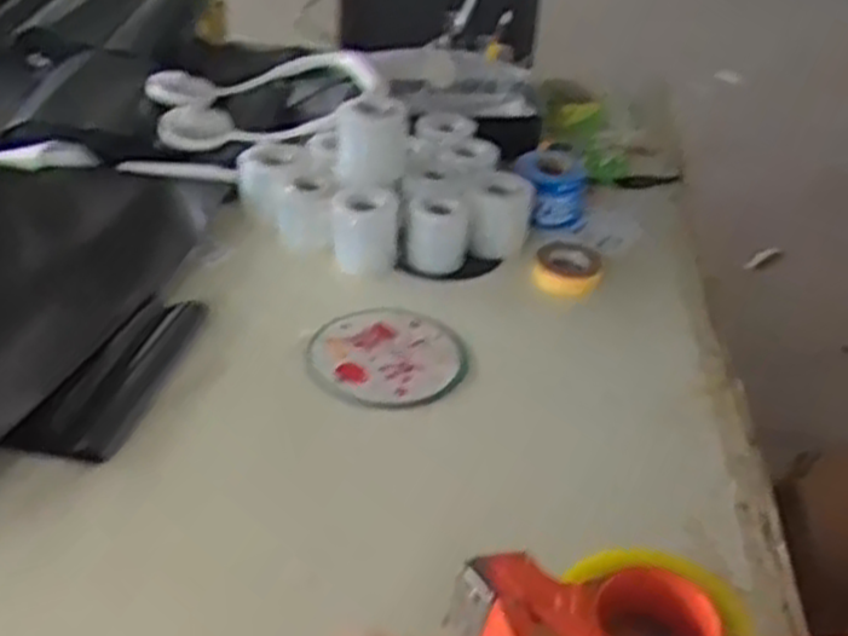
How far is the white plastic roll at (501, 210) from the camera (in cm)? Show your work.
Edge pixels: (501, 170), (501, 260)
Actual size ≈ 9.3 cm
Apparent size = 260 - 170 = 90 px
Focal length ≈ 970 px
Distance from the camera = focal length * actual size / apparent size = 970 * 9.3 / 90 = 100.2 cm
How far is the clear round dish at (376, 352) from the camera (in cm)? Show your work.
Edge pixels: (305, 359), (468, 359)
Actual size ≈ 14.3 cm
Apparent size = 468 - 305 = 163 px
Distance from the camera = focal length * actual size / apparent size = 970 * 14.3 / 163 = 85.1 cm
